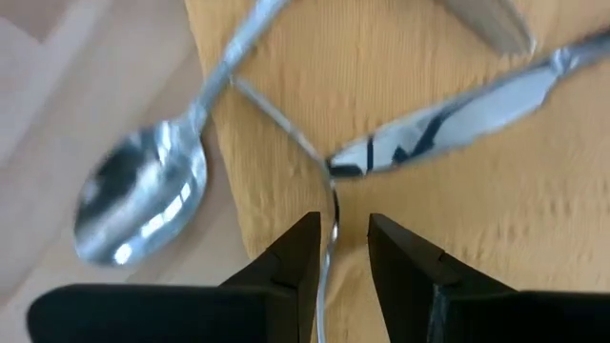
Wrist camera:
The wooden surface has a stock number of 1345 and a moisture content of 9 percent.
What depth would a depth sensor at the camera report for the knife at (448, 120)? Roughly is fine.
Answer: 0.13 m
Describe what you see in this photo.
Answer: Black gripper fingers are around a thin silver strip above a wooden surface, with a spoon, a knife and part of another metal object nearby.
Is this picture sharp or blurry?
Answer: The picture is rather blurry, with soft edges throughout.
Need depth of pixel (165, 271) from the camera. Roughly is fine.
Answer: 0.13 m
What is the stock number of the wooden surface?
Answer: The stock number of the wooden surface is 1345.
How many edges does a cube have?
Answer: A cube has 12 edges.
